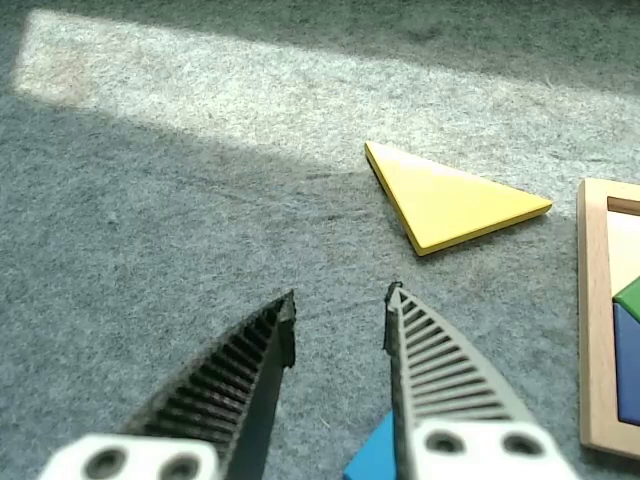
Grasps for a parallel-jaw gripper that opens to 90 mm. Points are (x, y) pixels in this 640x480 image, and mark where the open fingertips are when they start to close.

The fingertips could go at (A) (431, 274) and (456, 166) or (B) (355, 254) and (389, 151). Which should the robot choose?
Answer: A

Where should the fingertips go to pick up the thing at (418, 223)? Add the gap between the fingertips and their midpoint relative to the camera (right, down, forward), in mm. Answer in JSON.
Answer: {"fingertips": [[412, 276], [459, 162]], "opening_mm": 70, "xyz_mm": [57, -12, 218]}

